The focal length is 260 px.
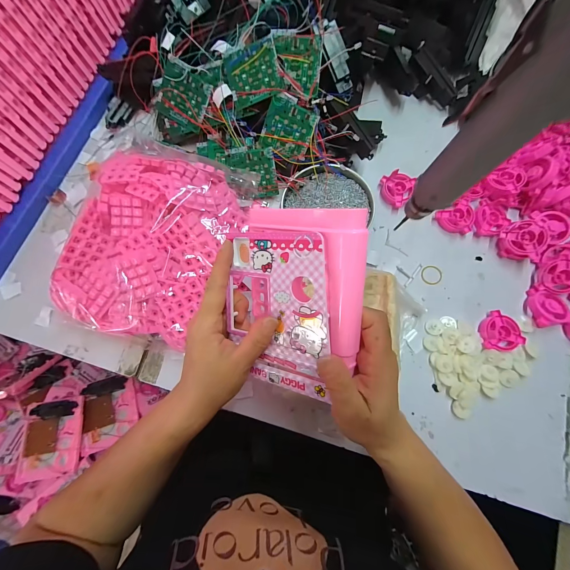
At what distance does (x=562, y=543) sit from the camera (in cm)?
34.0

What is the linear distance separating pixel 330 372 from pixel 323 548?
0.149 metres

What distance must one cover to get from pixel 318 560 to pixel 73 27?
0.715 m

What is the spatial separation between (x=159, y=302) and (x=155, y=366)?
0.344 ft

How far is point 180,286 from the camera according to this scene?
342 millimetres

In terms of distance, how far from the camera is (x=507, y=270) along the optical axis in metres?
0.396

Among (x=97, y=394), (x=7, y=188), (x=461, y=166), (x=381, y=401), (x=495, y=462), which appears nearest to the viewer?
(x=461, y=166)

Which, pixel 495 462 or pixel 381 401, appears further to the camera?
pixel 495 462

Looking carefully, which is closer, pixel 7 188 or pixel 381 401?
pixel 381 401

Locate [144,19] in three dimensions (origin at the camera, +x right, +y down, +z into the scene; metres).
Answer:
(-0.228, -0.431, 0.428)

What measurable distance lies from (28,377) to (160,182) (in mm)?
688

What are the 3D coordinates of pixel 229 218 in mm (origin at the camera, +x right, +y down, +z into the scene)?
(-79, -95, 376)

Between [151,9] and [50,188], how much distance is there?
1.096 ft

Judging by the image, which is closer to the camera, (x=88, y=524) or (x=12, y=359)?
(x=88, y=524)

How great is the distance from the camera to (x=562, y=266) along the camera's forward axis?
36.1 centimetres

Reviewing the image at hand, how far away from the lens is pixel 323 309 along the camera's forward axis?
20.3 centimetres

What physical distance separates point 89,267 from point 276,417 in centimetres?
32.0

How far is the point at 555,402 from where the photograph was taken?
0.355m

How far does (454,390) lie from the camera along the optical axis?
0.352 meters

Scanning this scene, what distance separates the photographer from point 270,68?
351 mm

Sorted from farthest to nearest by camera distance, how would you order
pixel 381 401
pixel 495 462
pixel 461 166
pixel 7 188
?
pixel 7 188, pixel 495 462, pixel 381 401, pixel 461 166

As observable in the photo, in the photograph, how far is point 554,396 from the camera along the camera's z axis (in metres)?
0.357

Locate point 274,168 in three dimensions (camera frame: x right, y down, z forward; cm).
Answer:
(-1.5, -17.5, 39.7)
